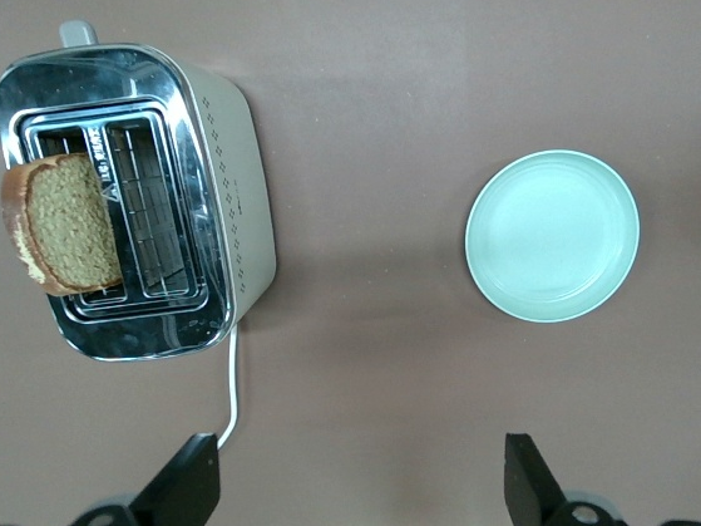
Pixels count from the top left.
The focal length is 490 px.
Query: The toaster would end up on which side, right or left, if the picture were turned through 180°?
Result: right
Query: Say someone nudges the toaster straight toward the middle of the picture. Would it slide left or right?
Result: right
